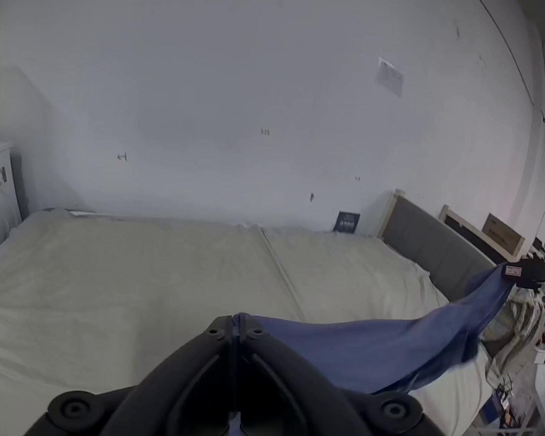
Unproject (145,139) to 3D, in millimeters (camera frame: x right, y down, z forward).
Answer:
(-548, -353, 850)

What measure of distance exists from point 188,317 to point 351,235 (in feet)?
3.52

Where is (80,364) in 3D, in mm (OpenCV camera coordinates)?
(-395, 326, 291)

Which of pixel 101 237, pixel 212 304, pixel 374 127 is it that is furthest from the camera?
pixel 374 127

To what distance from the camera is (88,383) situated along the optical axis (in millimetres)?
267

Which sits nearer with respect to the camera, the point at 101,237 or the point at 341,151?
the point at 101,237

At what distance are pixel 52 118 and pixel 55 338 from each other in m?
0.98

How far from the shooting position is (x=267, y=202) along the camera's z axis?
1.17 m

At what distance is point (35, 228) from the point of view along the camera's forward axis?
1.830 feet

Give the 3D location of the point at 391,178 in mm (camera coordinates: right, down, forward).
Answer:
(787, -250, 1350)

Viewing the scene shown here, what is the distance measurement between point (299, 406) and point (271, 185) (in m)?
1.11

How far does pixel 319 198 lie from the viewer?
4.125 feet

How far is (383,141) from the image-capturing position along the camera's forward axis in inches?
47.71

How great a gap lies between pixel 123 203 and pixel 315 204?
1.02 metres

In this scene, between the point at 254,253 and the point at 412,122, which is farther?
the point at 412,122

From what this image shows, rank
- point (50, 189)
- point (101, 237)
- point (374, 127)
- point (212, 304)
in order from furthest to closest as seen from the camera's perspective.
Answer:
1. point (374, 127)
2. point (50, 189)
3. point (101, 237)
4. point (212, 304)

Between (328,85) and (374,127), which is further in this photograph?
(374,127)

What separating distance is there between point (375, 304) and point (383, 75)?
116.5cm

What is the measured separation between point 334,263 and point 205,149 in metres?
0.77

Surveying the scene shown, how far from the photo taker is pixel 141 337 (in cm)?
42.6

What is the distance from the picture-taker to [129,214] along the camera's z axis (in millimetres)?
970

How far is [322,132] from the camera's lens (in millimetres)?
1086

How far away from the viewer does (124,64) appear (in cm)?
66.4
